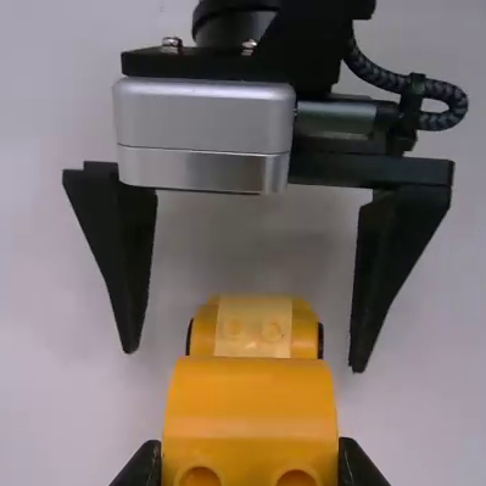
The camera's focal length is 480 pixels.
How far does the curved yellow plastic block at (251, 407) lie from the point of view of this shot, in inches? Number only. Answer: 3.5
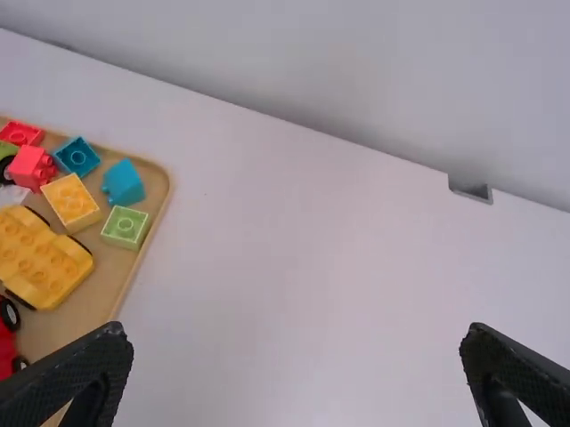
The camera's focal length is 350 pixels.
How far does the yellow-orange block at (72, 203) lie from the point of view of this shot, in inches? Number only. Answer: 12.4
